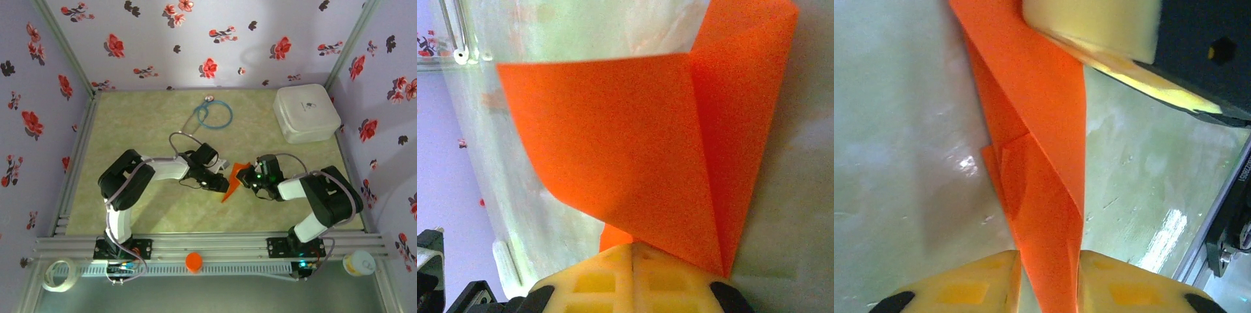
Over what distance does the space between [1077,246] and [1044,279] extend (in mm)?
18

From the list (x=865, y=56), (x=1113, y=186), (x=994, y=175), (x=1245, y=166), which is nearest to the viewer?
(x=865, y=56)

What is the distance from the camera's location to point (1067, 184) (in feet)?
0.318

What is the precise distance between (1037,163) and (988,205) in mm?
21

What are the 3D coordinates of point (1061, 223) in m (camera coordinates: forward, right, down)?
(0.097, 0.006, 0.023)

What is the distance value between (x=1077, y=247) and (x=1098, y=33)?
69 millimetres

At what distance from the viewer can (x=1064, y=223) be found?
0.098 m

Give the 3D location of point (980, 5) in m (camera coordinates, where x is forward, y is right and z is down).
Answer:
(0.074, -0.016, -0.039)

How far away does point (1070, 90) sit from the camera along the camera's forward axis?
98 millimetres

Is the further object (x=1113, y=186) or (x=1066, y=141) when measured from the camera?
(x=1113, y=186)

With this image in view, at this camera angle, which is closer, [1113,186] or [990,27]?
[990,27]

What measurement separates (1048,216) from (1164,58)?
2.34 inches

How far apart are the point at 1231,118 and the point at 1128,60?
47mm

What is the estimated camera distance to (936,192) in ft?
0.258

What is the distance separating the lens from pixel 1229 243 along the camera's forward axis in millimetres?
281

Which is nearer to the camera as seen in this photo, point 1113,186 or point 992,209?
point 992,209

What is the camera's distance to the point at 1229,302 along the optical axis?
38.9 cm

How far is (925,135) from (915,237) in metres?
0.028

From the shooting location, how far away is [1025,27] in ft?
0.270

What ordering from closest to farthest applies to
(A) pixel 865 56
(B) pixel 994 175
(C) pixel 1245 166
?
(A) pixel 865 56 → (B) pixel 994 175 → (C) pixel 1245 166

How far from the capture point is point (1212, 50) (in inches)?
2.46

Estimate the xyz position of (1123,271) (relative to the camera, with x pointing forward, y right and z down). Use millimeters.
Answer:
(74, 21, 30)

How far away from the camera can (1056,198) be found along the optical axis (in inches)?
3.77
